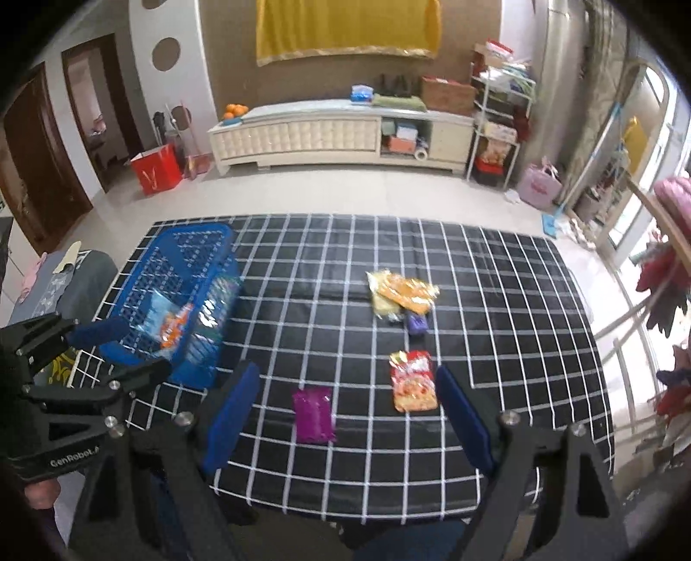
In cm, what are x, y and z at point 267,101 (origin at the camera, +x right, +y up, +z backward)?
(-59.1, 141.6, -151.6)

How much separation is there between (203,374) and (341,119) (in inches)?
60.96

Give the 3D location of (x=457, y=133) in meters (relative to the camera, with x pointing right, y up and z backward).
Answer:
(0.694, 1.002, -1.338)

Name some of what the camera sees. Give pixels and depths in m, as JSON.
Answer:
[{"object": "red packet", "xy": [412, 379], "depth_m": 0.359}, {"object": "purple packet", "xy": [314, 414], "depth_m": 0.333}, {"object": "small purple sweet", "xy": [416, 323], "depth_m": 0.398}, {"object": "blue basket", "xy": [190, 233], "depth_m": 0.403}]

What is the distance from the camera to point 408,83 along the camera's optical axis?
4.433 ft

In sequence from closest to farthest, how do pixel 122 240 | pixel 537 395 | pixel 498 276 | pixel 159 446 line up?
1. pixel 159 446
2. pixel 537 395
3. pixel 498 276
4. pixel 122 240

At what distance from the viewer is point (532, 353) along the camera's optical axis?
37.3 centimetres

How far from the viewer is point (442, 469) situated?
0.920ft

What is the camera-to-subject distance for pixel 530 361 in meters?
0.365

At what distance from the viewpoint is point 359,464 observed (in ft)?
0.959

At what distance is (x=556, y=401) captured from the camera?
0.315 metres

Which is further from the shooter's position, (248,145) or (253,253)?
(248,145)

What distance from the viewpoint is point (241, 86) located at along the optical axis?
1.397 meters

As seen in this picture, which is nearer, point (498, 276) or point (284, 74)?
point (498, 276)

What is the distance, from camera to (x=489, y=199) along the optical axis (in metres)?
1.417

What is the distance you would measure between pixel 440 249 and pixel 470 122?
52.82 inches

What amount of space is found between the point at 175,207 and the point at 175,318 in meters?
1.548

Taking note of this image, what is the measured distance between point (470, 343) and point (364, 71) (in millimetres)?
1821
